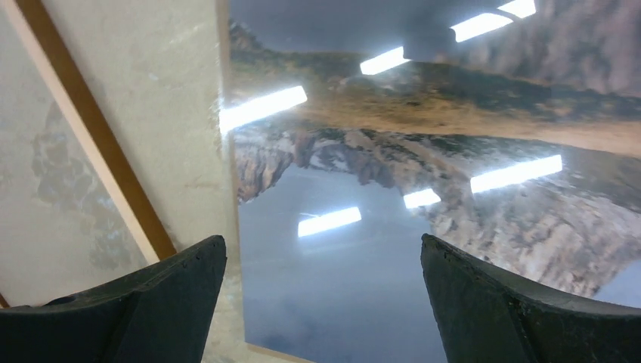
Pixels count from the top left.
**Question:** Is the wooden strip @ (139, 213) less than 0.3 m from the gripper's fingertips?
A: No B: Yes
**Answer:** B

